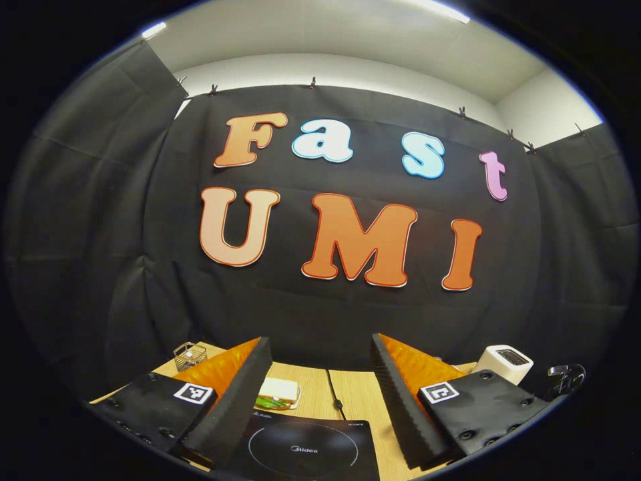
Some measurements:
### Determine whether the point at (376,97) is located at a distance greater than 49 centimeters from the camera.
Yep

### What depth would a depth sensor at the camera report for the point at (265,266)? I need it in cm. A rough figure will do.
Roughly 66 centimeters

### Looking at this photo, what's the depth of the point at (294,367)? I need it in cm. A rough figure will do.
Roughly 62 centimeters

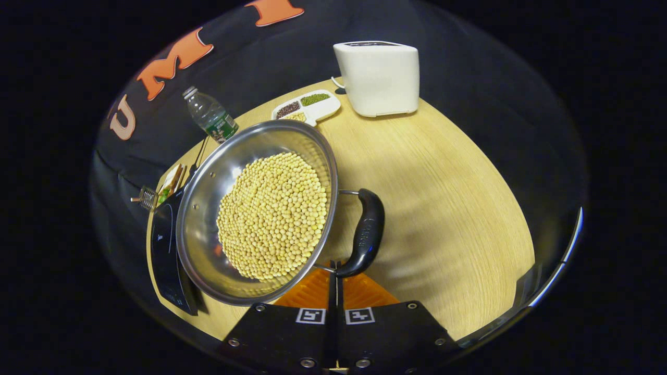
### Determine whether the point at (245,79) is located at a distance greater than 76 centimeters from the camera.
Nope

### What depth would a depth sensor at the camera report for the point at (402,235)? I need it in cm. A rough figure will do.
Roughly 17 centimeters

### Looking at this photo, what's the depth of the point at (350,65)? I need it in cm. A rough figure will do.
Roughly 18 centimeters

